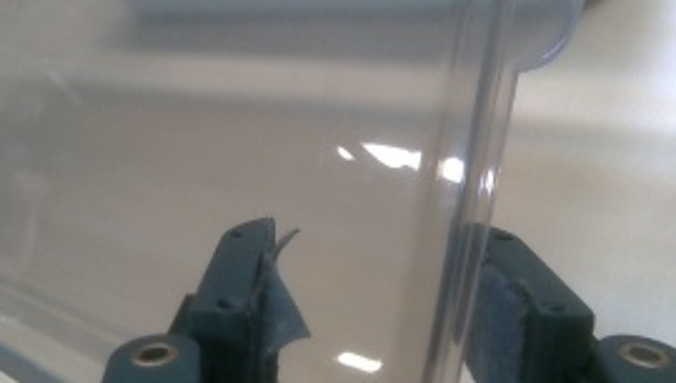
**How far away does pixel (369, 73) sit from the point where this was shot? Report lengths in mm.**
238mm

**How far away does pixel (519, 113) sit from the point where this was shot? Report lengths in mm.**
214mm

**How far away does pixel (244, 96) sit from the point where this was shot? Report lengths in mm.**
263mm

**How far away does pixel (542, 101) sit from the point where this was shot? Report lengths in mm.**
214mm

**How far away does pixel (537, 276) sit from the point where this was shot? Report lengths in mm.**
84mm

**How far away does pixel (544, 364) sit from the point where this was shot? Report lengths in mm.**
73mm

